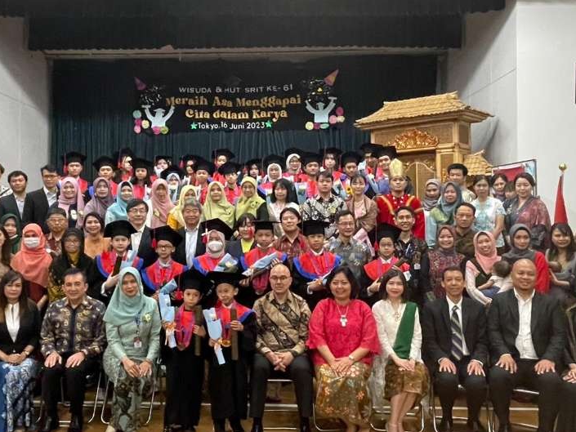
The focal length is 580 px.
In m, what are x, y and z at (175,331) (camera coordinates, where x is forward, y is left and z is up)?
(3.87, 0.76, -0.78)

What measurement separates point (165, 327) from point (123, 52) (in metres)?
7.76

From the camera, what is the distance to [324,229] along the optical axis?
4.87 metres

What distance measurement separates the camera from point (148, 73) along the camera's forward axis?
10503mm

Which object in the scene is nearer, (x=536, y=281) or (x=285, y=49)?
(x=536, y=281)

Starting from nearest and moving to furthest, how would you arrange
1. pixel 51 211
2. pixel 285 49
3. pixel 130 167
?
pixel 51 211, pixel 130 167, pixel 285 49

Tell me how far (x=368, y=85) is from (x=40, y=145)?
5.95 m

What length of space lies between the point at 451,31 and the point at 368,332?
678 cm

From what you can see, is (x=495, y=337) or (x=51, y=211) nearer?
(x=495, y=337)

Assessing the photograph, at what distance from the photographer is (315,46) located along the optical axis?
9456 millimetres

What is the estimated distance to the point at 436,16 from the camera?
914 centimetres

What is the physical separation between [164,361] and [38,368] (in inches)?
34.0

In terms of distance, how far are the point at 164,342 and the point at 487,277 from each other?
2.44 metres

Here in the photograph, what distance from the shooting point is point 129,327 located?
3.88 m

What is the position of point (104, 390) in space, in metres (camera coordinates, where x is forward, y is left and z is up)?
(4.36, 1.40, -1.34)

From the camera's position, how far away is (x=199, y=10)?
25.7 ft

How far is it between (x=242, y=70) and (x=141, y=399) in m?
7.73

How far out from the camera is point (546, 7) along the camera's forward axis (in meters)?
7.45

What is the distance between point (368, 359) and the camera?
3.92 meters

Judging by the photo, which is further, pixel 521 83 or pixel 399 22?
pixel 399 22

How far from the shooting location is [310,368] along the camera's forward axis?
3830mm

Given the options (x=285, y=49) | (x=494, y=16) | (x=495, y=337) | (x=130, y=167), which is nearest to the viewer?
(x=495, y=337)

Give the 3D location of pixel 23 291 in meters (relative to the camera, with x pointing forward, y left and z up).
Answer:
(4.05, 1.91, -0.55)
